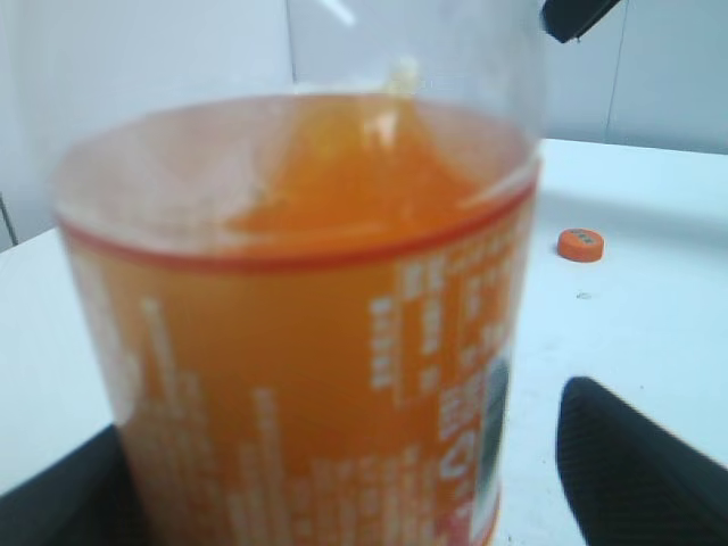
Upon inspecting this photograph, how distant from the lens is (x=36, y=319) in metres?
0.330

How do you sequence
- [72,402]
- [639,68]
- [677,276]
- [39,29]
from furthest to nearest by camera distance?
[639,68], [39,29], [677,276], [72,402]

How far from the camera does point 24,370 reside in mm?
288

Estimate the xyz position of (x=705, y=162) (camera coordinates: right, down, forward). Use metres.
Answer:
(0.293, -0.079, 0.485)

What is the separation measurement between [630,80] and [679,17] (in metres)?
0.066

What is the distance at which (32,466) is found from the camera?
231mm

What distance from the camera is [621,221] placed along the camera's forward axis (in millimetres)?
395

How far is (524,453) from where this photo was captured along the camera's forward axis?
0.728ft

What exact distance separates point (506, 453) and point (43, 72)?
17.23 inches

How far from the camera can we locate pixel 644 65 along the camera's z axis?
540 millimetres

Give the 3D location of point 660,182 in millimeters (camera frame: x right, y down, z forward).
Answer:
(237, -57, 451)

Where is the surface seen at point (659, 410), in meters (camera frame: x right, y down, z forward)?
(0.124, 0.066, 0.238)

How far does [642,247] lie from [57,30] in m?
0.464

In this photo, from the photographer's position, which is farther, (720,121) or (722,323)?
(720,121)

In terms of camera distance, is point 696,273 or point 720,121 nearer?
point 696,273

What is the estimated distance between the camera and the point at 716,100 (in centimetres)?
51.2

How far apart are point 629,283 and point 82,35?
45.3 centimetres

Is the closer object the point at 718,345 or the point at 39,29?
the point at 718,345

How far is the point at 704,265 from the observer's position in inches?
13.27

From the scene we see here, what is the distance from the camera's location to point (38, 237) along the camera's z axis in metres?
0.436

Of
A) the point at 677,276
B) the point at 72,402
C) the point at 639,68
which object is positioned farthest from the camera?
the point at 639,68

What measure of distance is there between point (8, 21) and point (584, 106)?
0.528 metres

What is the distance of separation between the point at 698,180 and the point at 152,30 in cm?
48.5
